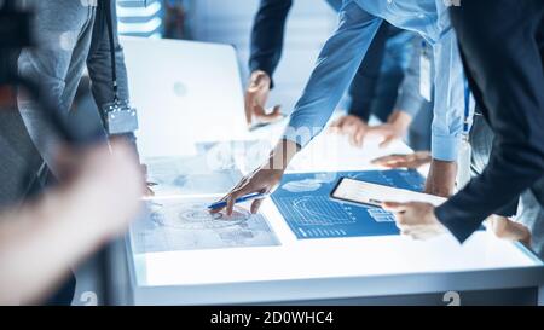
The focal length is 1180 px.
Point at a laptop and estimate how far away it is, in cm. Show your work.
Position in the image: (184, 94)
Edge pixels: (121, 39), (236, 139)
Apparent size = √((236 − 121)² + (139 − 39)²) = 152 px
Real size ≈ 41.3 cm
Distance from the camera = focal length × real size / apparent size = 1180 × 41.3 / 152 = 320.6 cm
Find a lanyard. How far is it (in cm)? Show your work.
Position in the image: (467, 108)
Edge pixels: (466, 79), (467, 134)
Apparent size = √((467 − 466)² + (134 − 79)²) = 55 px
Real size ≈ 12.0 cm
Distance from the camera = focal length × real size / apparent size = 1180 × 12.0 / 55 = 257.5 cm
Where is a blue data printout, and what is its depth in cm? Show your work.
Position in the image: (337, 214)
Edge pixels: (278, 208), (422, 190)
Apparent size = √((422 − 278)² + (208 − 190)²) = 145 px
Real size ≈ 32.7 cm
Distance from the camera = focal length × real size / apparent size = 1180 × 32.7 / 145 = 266.1 cm
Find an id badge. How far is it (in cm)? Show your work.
Position in the image: (464, 163)
Edge pixels: (461, 189), (467, 134)
Apparent size = √((467 − 461)² + (189 − 134)²) = 55 px
Real size ≈ 12.1 cm
Distance from the camera = focal length × real size / apparent size = 1180 × 12.1 / 55 = 259.6 cm
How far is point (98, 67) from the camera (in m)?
2.680
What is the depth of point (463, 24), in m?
2.166
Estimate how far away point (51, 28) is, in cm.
234.2
